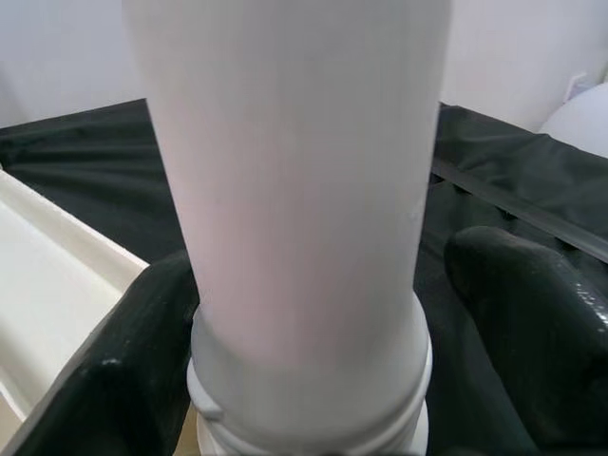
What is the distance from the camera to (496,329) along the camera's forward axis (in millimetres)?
72

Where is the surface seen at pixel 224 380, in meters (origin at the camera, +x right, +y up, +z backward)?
(-0.013, -0.026, -0.064)

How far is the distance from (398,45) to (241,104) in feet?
0.068

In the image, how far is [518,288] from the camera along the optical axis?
0.068 meters

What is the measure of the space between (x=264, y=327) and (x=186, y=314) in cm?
1.9

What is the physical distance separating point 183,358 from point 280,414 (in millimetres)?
20

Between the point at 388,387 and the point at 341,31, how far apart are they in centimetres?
5.3

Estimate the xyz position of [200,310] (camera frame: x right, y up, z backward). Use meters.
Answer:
(-0.018, -0.015, -0.067)

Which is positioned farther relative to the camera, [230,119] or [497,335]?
[497,335]

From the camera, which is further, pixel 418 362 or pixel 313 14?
pixel 418 362

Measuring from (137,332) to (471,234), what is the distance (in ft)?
0.241

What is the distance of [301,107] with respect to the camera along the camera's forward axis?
0.156ft

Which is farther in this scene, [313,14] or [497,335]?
[497,335]

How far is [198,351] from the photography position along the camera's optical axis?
0.067 m

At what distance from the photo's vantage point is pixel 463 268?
0.290 feet

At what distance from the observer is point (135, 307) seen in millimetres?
66

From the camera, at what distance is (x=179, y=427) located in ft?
0.222

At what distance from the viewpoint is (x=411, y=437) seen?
7.2 centimetres

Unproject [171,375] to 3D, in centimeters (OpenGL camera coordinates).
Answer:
(-2.2, -2.5, -6.3)

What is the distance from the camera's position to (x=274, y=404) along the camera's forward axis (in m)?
0.060
